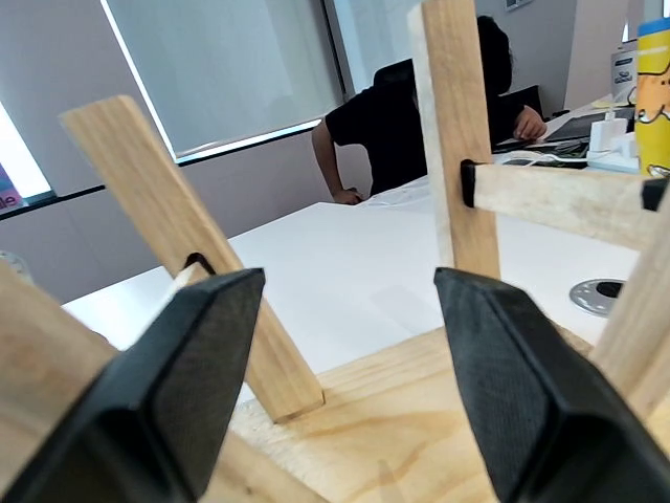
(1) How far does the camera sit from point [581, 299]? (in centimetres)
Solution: Somewhere near 26.7 cm.
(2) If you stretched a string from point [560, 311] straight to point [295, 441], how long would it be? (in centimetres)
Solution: My estimate is 23.2 cm.
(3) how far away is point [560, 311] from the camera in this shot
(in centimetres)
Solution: I'd estimate 26.4 cm.
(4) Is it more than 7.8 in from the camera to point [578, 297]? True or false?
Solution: true
